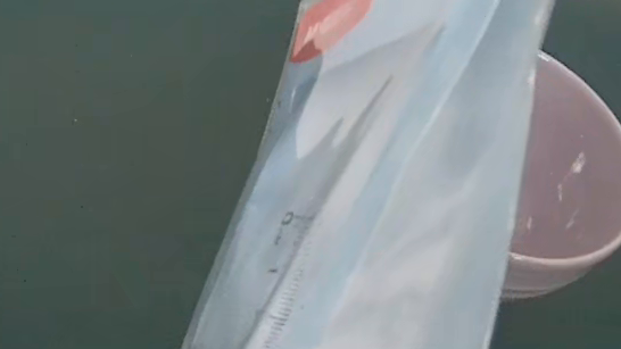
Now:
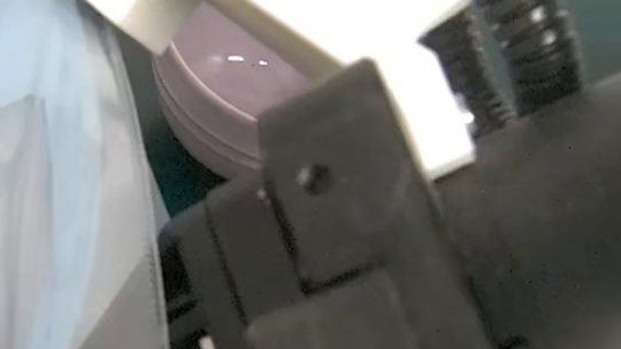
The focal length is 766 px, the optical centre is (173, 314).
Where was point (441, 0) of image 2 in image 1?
moved
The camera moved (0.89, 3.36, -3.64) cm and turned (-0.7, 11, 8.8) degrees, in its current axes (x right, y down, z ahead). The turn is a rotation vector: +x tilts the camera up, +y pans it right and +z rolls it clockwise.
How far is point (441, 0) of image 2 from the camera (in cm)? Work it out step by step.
Match in image 1: it moved, so can't triangulate
Depth by eye ≈ 11.2 cm
